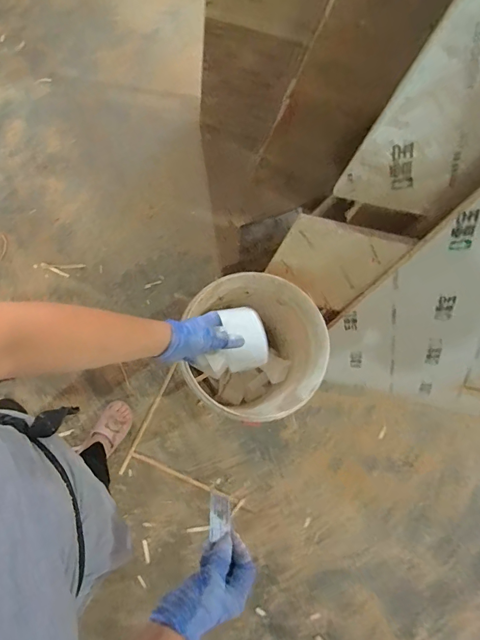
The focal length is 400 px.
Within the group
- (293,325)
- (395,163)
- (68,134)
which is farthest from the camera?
(68,134)

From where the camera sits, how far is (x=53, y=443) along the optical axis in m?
0.45

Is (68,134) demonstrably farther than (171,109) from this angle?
No

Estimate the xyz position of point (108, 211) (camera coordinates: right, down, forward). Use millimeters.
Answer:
(-494, -403, 1379)

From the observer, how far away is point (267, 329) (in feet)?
3.65

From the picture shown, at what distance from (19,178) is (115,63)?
61.9 centimetres

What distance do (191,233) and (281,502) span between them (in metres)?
0.94

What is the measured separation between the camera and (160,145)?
4.914 feet

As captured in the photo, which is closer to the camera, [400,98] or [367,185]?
[400,98]

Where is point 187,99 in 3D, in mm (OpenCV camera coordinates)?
(-230, -885, 1566)

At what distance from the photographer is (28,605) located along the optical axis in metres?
0.22

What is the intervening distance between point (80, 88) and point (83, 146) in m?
0.29

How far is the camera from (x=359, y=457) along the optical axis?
4.437 ft

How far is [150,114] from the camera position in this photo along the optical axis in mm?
1498

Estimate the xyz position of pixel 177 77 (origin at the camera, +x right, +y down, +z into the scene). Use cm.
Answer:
(-26.7, -96.3, 154.3)

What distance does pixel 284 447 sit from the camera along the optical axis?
52.01 inches

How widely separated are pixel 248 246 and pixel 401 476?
87.8 centimetres

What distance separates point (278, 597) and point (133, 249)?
3.855ft

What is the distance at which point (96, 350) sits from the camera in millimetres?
398

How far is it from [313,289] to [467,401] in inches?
29.22

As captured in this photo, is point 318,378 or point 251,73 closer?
point 318,378

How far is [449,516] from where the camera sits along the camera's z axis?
1354 millimetres

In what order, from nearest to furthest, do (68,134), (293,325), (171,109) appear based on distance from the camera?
(293,325)
(68,134)
(171,109)
